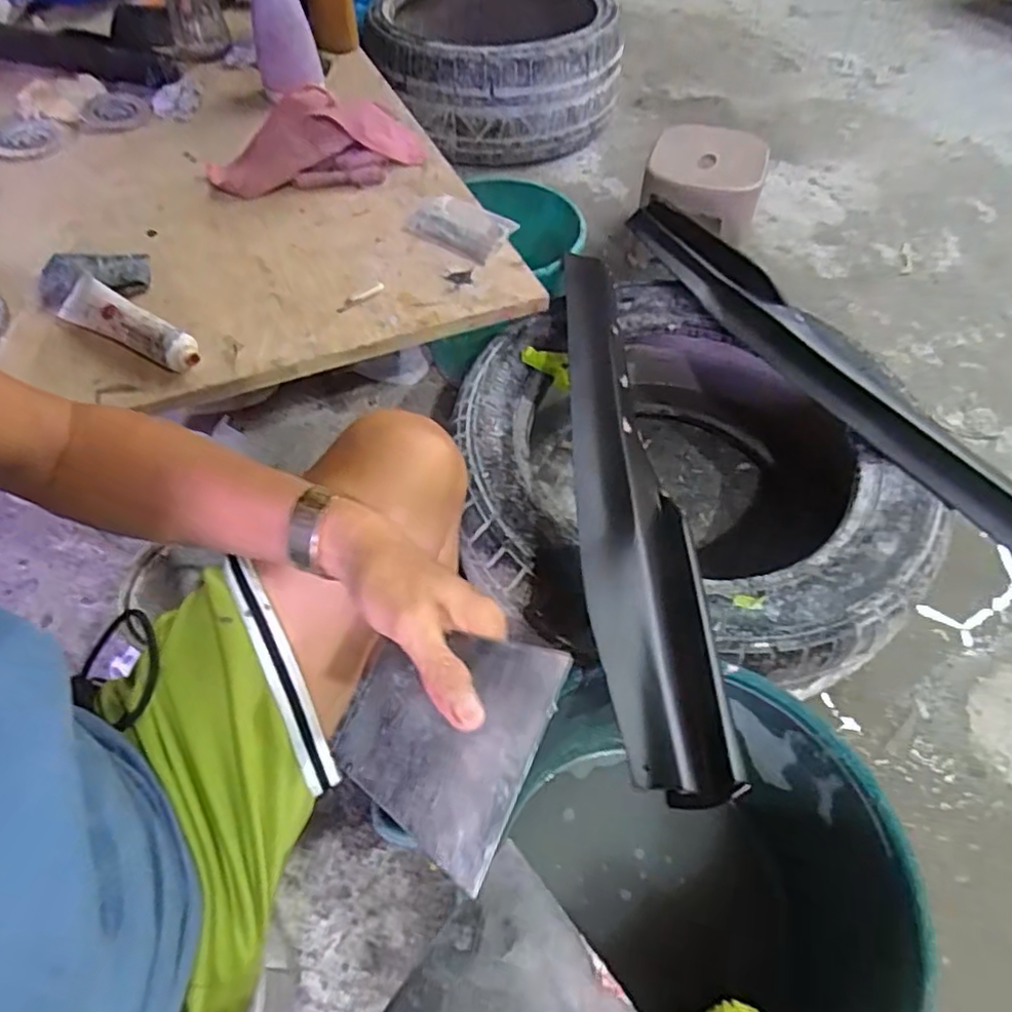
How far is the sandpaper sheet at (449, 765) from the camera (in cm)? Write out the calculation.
Edges: (563, 651), (462, 891)
Actual span ~ 12.5 cm
Span in the image = sqrt((563 - 462)**2 + (891 - 651)**2) = 260 px
Focal length ~ 640 px
Depth = focal length * actual span / span in the image = 640 * 12.5 / 260 = 30.8 cm
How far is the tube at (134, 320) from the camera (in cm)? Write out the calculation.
Edges: (69, 293), (192, 367)
Actual span ~ 13.9 cm
Span in the image = sqrt((192 - 69)**2 + (367 - 293)**2) = 144 px
Depth = focal length * actual span / span in the image = 640 * 13.9 / 144 = 61.8 cm
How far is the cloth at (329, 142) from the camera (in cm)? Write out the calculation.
Edges: (206, 171), (425, 148)
Actual span ~ 26.9 cm
Span in the image = sqrt((425 - 206)**2 + (171 - 148)**2) = 220 px
Depth = focal length * actual span / span in the image = 640 * 26.9 / 220 = 78.3 cm
